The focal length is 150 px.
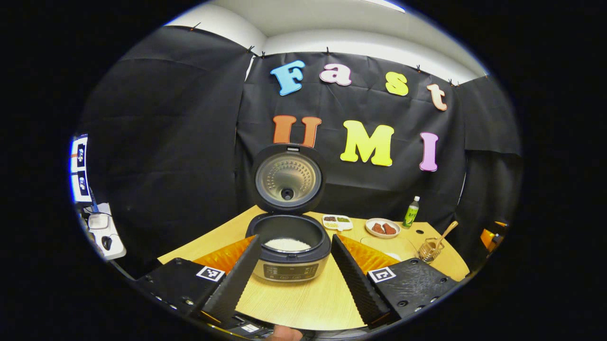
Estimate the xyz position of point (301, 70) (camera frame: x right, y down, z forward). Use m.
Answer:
(-0.014, -0.845, 0.861)

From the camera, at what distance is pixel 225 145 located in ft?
2.899

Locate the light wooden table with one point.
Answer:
(304,303)

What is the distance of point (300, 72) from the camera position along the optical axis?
863 millimetres

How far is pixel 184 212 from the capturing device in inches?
25.97

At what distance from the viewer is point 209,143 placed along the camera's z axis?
774mm

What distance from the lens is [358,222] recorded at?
2.456ft

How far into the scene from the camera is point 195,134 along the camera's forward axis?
670mm

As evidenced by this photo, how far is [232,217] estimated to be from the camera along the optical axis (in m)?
1.004

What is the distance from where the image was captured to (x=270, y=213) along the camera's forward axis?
0.452 m

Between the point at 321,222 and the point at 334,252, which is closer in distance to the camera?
the point at 334,252

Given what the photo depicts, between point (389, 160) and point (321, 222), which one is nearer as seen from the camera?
point (321, 222)

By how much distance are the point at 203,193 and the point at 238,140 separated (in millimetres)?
468

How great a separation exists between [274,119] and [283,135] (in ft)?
0.483

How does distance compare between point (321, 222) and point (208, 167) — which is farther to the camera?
point (208, 167)

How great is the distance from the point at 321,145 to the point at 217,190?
75.6 cm

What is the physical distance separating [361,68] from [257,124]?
894 mm

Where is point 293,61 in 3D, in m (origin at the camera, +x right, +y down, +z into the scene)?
(-0.080, -0.961, 0.847)
